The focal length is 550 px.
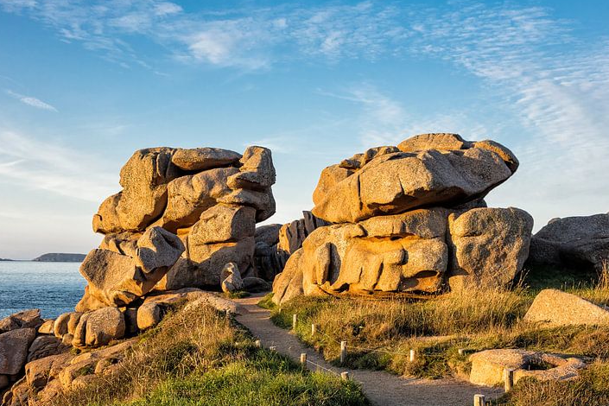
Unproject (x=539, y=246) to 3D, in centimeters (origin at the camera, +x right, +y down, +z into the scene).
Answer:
(1019, 189, 2378)

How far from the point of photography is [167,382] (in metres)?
12.7

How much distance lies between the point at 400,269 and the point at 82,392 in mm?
11788

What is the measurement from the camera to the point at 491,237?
2097 centimetres

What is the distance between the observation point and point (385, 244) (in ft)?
74.2

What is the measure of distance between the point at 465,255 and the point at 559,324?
5.81m

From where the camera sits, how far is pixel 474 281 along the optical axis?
2069cm

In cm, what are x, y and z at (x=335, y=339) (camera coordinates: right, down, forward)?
(95, 416, 1688)

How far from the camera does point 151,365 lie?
14.8 meters

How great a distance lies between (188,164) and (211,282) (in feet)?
30.1

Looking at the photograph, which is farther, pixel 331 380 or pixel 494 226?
pixel 494 226

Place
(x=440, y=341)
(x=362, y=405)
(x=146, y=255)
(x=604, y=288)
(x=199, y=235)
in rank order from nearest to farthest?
(x=362, y=405) → (x=440, y=341) → (x=604, y=288) → (x=146, y=255) → (x=199, y=235)

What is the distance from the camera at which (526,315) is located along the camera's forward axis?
16.7 m

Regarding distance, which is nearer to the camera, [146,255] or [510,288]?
[510,288]

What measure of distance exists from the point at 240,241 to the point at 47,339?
1313 centimetres

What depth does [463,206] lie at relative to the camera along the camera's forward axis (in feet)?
77.3

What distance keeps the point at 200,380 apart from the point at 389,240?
12.2 m

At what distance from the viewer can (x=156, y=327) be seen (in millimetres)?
23276

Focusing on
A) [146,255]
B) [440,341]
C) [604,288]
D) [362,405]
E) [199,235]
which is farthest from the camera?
[199,235]

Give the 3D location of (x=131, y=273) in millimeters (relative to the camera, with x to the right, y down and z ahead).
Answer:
(-8654, 3535, 28008)

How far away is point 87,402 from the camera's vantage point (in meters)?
13.3

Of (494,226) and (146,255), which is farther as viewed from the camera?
(146,255)

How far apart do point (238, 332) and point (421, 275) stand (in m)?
7.57
